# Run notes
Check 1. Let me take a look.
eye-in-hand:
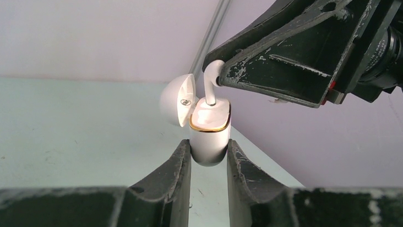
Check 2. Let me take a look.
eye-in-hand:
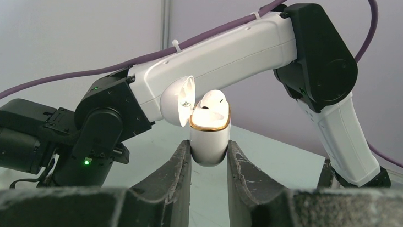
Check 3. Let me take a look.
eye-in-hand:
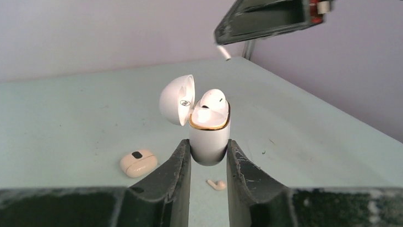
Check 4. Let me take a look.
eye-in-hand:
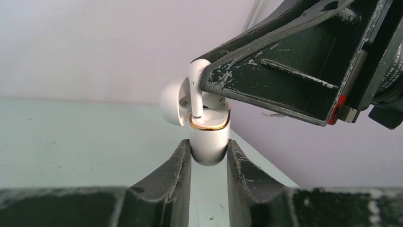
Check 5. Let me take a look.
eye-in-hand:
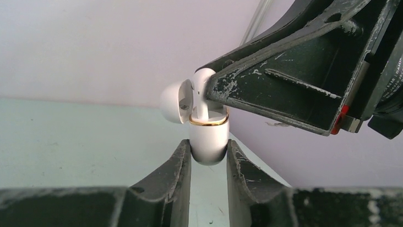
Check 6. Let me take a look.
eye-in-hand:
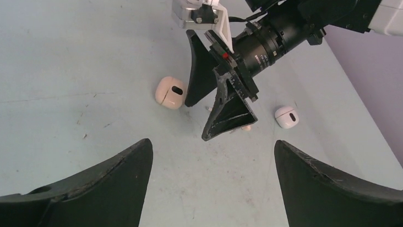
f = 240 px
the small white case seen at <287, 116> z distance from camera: 464 mm.
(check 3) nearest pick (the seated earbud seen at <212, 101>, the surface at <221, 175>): The seated earbud seen at <212, 101>.
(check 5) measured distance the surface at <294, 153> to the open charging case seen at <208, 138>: 704 mm.
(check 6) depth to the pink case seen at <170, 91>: 368 mm.
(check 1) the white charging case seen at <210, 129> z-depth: 123 mm.
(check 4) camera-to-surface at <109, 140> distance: 557 mm.
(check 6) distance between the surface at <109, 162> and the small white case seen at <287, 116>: 416 mm.
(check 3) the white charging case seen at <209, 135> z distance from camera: 126 mm.
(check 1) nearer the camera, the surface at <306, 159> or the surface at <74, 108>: The surface at <74, 108>.
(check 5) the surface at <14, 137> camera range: 458 mm.
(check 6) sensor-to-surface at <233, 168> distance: 380 mm.
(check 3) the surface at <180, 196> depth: 82 mm.
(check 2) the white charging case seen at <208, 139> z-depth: 124 mm.
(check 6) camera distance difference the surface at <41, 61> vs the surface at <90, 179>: 242 mm.
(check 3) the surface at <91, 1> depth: 569 mm.
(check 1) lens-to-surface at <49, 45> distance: 554 mm.
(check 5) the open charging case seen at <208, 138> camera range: 128 mm.
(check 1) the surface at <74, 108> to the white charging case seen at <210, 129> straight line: 497 mm.
